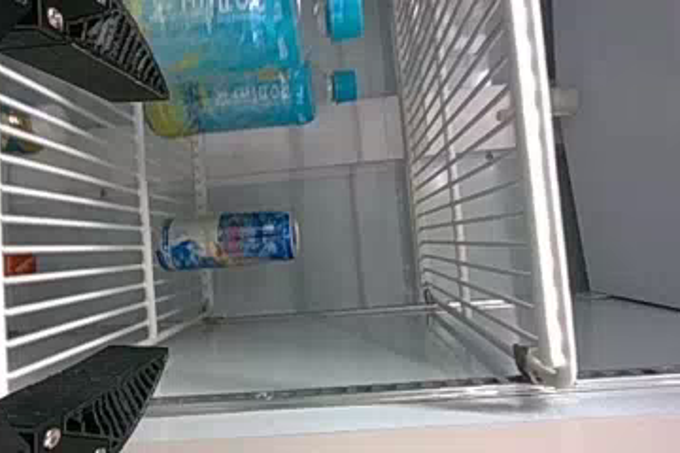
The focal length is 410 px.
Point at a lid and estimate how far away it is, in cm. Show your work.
Location: (337, 17)
Opposite edges: (327, 20), (363, 20)
Size in pixels = 363 − 327 = 36 px
True size ≈ 2.4 cm
Depth = focal length × true size ÷ size in pixels = 410 × 2.4 ÷ 36 = 27.3 cm
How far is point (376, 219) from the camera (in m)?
0.540
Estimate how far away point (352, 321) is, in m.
0.455
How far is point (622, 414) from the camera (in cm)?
18.2
